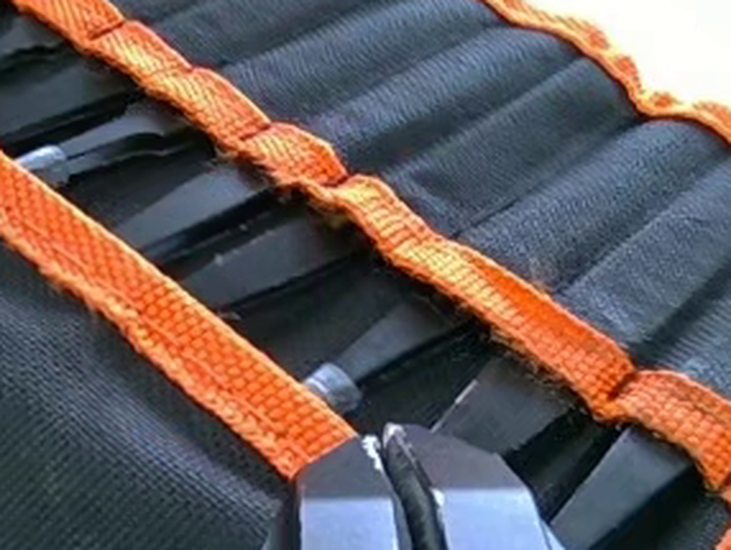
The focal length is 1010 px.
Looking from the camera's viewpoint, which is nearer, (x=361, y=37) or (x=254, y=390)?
(x=254, y=390)

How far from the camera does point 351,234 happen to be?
14.4 centimetres

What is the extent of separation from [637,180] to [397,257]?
0.04 metres

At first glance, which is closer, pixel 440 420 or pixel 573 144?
pixel 440 420

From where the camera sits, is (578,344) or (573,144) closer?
(578,344)

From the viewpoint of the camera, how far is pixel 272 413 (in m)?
0.12

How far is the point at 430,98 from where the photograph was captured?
168 millimetres

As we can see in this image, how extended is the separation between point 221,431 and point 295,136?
0.175 ft

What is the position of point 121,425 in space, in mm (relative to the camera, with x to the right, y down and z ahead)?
(-29, 18, 116)

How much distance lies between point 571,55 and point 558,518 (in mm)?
99

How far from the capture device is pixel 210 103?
0.518ft

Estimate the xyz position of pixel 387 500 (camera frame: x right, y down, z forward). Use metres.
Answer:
(0.002, 0.017, 0.077)

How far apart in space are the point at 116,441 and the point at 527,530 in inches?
2.21

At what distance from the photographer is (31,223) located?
0.14 m

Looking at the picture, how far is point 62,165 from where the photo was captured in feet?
0.49

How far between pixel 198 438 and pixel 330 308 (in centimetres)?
2.8

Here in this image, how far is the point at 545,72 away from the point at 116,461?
10.3cm

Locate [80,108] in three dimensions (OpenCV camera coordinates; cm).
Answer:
(-4.4, -2.5, 15.7)

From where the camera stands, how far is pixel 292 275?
13.7cm

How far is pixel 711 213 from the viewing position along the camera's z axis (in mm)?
156

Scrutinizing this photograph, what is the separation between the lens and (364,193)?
0.484 feet
